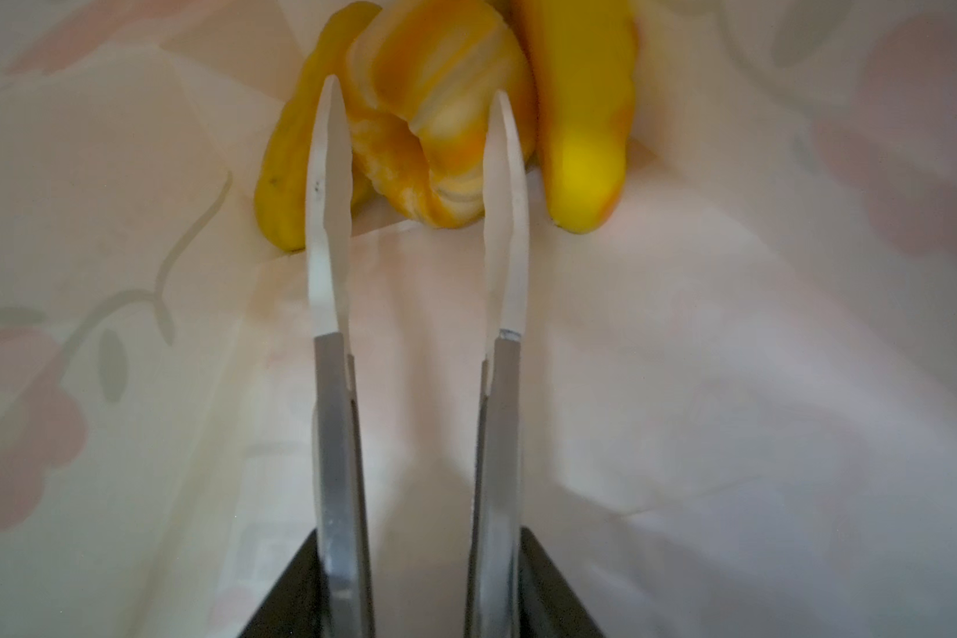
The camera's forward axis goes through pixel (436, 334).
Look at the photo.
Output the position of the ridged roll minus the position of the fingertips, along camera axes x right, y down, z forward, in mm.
(-9, -119, 85)
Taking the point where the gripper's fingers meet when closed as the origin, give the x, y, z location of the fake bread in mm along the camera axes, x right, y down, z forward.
(16, -132, 54)
